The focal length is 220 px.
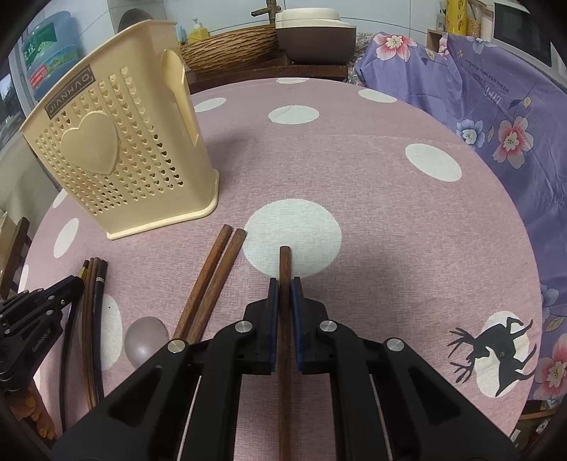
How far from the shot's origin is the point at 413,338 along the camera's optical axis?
10.0cm

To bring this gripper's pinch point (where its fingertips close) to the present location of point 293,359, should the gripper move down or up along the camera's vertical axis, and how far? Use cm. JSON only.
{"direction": "down", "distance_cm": 3.5}

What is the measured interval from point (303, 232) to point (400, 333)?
0.09 m

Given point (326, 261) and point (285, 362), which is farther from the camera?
point (326, 261)

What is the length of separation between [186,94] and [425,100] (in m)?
0.62

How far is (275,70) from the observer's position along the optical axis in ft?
1.67

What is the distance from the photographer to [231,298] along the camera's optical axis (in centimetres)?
13.1

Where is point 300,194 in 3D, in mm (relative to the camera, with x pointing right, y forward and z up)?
(13, 178, 29)

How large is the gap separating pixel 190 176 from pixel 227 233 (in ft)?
0.17

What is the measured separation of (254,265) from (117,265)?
13.3 centimetres

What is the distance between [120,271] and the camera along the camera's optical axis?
0.15m

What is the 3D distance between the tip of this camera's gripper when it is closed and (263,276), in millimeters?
18

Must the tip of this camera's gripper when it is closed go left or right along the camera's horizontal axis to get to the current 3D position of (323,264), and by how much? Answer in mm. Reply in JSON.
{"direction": "right", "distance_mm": 24}

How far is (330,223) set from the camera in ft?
0.51

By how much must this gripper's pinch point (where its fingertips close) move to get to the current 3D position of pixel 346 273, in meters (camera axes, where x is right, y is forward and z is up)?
(0.039, 0.003, 0.008)

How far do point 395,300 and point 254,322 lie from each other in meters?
0.09

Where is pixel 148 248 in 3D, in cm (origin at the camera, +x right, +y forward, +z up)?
(-11.8, 16.3, -1.7)

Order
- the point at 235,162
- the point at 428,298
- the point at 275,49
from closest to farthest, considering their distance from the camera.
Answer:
the point at 428,298
the point at 235,162
the point at 275,49

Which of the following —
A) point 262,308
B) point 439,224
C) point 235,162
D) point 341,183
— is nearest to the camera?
point 262,308

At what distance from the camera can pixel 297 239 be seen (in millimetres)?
152

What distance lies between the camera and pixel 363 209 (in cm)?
16.2

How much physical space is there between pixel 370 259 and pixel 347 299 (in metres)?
0.03

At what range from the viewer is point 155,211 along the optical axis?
0.532 feet

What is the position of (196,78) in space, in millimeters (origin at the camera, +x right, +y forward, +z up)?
(-300, 574, 515)

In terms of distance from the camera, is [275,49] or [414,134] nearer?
[414,134]

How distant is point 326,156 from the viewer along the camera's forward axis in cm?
20.6
